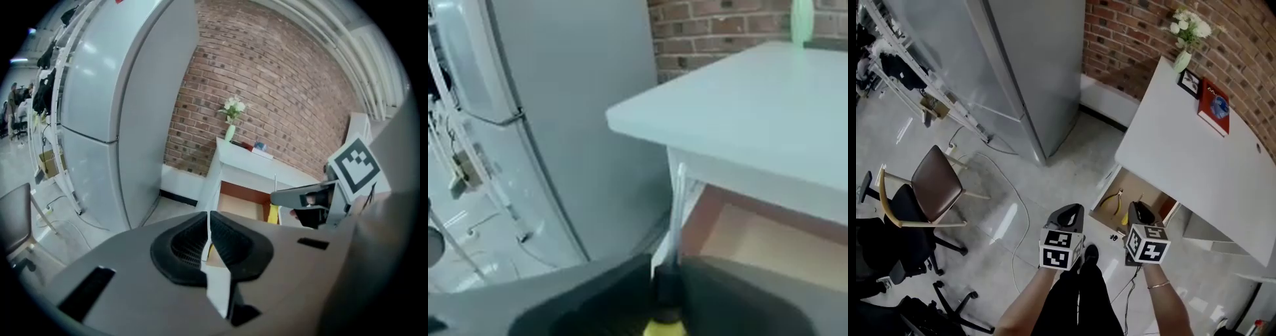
Query: camera to the open drawer seen at x=807, y=251 distance pls
In inches, please. Number only.
Result: 10.6
Query: What's nearer the camera in this picture, pixel x=587, y=220 or pixel x=830, y=226?
Result: pixel x=830, y=226
Query: Check whether the distance from the camera to pixel x=471, y=184 exceeds 30 inches.
Result: yes
Query: does pixel x=548, y=259 sit closer to the lens than pixel x=738, y=220 does
Result: no
Query: depth from camera for pixel x=726, y=0
In inches, please. Number only.
Result: 21.6
Query: From where this photo was taken, how far away is pixel x=498, y=157 (inches)? Number only.
Result: 26.0
Query: What's the 3D distance the open drawer seen at x=807, y=251 to pixel x=471, y=184 (inches)? Number only.
Result: 63.1
